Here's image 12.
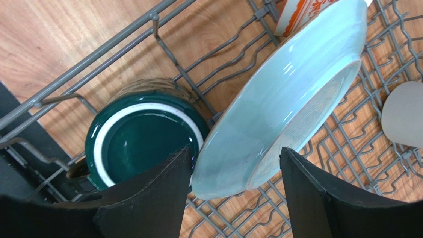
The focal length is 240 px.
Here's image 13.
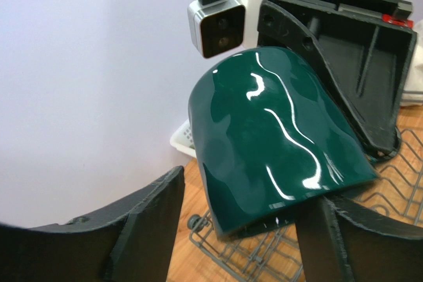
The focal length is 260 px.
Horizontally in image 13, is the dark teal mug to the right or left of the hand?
Right

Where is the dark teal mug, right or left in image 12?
Left

